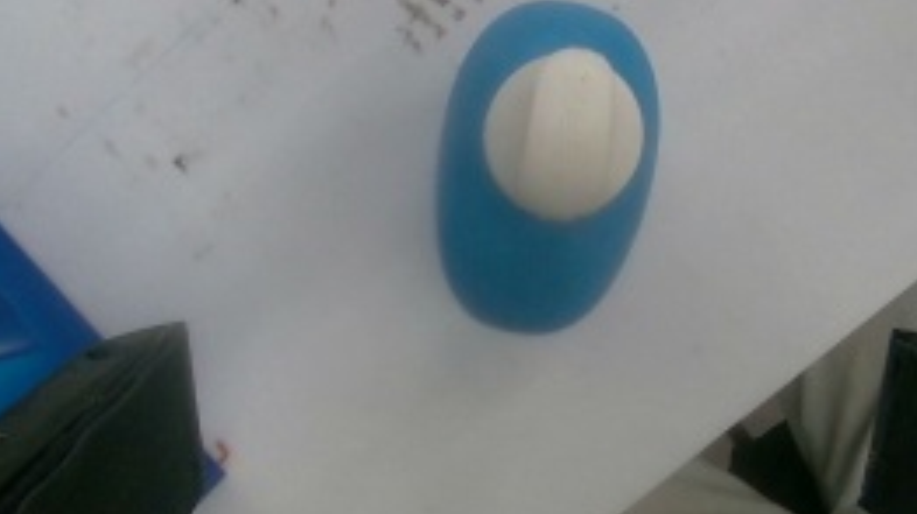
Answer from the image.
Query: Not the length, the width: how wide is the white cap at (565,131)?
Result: 3.2cm
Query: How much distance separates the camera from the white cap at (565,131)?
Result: 14.9cm
